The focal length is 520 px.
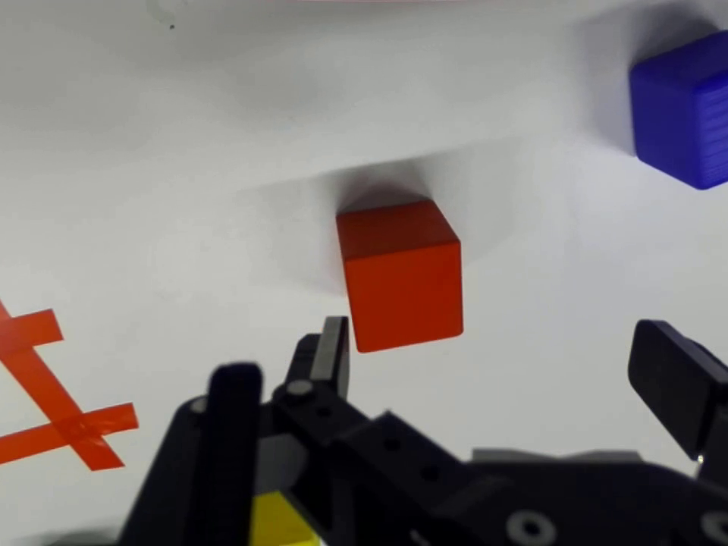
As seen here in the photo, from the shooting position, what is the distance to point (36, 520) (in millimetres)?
326

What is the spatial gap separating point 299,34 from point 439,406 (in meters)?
0.226

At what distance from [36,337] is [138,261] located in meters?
0.068

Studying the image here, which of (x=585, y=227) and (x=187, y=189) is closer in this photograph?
(x=187, y=189)

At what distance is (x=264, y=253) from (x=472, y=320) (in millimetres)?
124

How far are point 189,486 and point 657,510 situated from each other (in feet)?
0.236

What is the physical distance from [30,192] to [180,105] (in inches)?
3.03

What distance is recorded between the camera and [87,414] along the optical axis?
0.960 feet

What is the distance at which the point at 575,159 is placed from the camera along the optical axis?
25.7 centimetres

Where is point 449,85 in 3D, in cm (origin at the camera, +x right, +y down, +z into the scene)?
(3.9, -8.5, 23.2)

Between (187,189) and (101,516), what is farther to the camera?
(101,516)

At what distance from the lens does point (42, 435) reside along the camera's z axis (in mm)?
296

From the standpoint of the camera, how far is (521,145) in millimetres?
250

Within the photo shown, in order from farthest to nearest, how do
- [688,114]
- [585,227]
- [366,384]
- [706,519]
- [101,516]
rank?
[101,516]
[366,384]
[585,227]
[688,114]
[706,519]

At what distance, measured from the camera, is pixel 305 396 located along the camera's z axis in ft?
0.365

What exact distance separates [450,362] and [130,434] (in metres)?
0.190

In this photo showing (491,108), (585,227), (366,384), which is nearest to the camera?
(491,108)

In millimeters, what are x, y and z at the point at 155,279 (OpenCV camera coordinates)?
(-102, 3, 260)

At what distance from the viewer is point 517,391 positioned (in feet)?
1.078

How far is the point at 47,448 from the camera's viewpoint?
301mm

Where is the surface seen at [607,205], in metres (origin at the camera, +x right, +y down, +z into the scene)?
(0.130, -0.036, 0.272)

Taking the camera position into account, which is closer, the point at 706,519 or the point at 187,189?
the point at 706,519

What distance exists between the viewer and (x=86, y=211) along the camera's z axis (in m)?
0.240
